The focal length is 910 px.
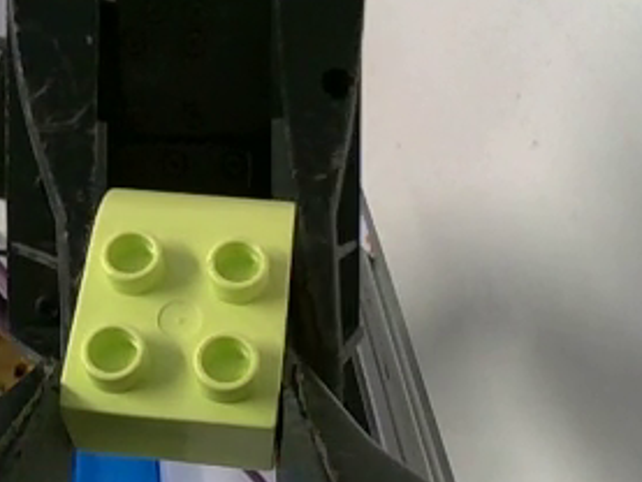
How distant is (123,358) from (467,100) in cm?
43.8

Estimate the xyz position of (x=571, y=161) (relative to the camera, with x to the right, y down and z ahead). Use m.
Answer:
(0.116, -0.037, 0.444)

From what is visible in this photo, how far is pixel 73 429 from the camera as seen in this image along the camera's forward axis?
129 mm

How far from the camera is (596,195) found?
0.422m

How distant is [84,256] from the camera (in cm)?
17.4

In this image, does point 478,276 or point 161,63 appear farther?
point 478,276

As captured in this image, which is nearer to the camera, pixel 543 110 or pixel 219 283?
pixel 219 283

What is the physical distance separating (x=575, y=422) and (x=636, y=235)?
8.3cm

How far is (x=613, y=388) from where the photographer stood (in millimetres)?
385

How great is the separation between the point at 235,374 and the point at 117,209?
3.4 cm

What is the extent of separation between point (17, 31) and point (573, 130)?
0.309 metres

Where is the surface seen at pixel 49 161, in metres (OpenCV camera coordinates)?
(-0.057, -0.017, 0.187)

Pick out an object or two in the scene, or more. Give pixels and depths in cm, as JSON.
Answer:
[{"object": "lime brick", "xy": [177, 325], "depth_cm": 13.3}]

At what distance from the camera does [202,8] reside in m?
0.227

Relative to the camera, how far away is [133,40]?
0.225m

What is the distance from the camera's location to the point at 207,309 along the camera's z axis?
0.135 meters

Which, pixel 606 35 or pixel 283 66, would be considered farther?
pixel 606 35

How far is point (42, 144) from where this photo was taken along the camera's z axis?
0.189 meters
